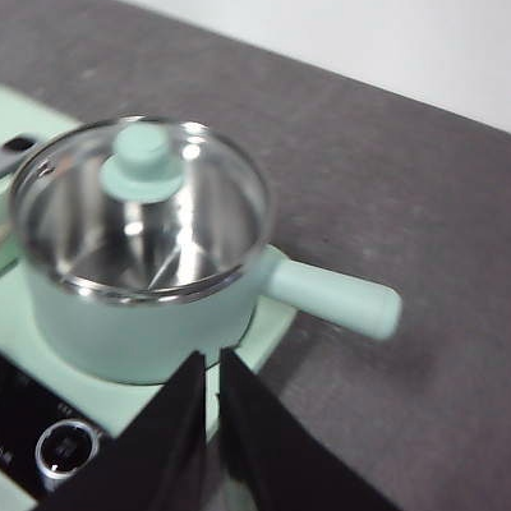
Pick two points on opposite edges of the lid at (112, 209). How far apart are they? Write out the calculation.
Actual size: about 15.3 cm
Edge pixels: (10, 209), (271, 209)
Size in pixels = 271 - 10 = 261 px
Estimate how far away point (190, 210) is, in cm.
38.5
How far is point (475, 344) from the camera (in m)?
0.466
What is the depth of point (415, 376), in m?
0.441
